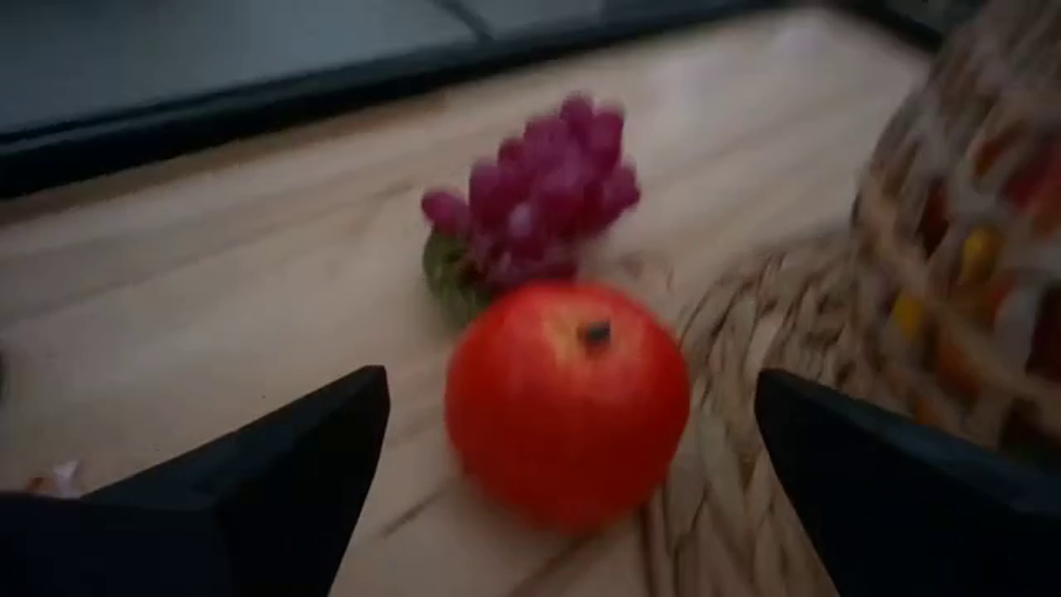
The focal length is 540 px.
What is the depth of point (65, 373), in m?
0.173
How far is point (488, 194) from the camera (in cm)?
21.0
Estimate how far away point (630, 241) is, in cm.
27.2
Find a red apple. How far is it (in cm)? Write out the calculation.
Location: (569, 382)
Edge pixels: (451, 360), (677, 443)
Span in the image = √((677 - 451)² + (443 - 360)²) = 241 px
Actual span ≈ 6.9 cm
Depth = focal length · actual span / span in the image = 540 · 6.9 / 241 = 15.5 cm
